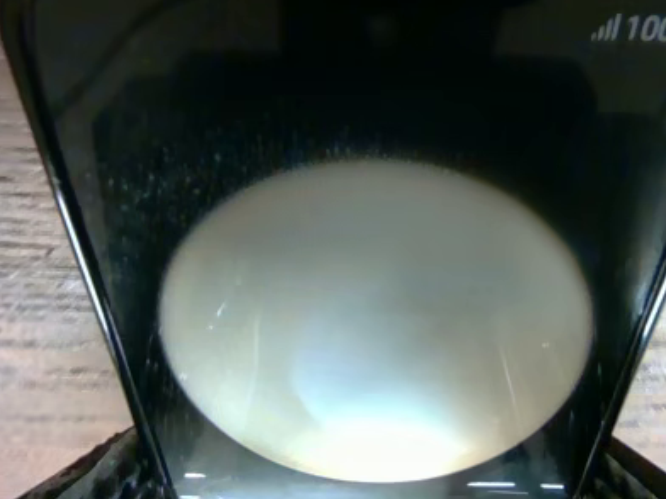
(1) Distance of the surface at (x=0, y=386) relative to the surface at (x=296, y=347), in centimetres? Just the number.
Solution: 7.8
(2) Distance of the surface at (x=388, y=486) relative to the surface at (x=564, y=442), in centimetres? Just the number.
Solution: 2.7
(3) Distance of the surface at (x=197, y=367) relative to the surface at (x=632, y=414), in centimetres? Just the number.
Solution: 8.4
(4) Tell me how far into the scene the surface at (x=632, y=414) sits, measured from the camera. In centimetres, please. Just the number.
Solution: 10.3
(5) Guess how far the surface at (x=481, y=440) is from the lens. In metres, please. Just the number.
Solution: 0.076
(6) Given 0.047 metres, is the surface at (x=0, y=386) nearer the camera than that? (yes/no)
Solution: No
